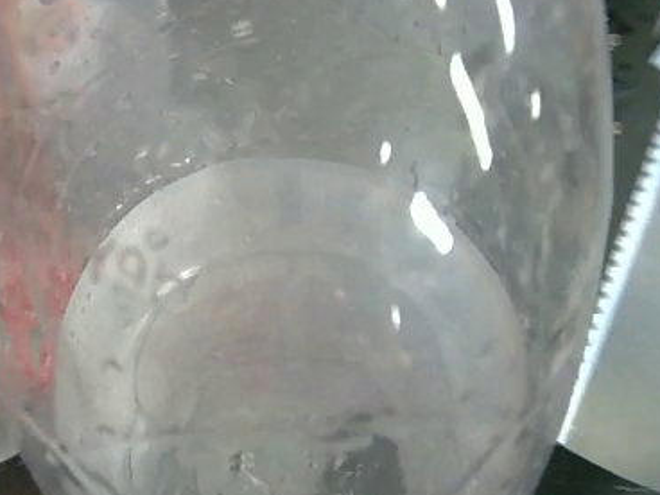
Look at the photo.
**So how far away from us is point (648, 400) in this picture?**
44.2 cm, roughly.

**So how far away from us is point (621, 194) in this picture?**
44.8 cm, roughly.

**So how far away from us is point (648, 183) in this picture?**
45.8 cm, roughly.

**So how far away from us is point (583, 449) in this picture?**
42.0 cm, roughly.

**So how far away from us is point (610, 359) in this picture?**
43.4 cm, roughly.

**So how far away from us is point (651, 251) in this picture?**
45.4 cm, roughly.

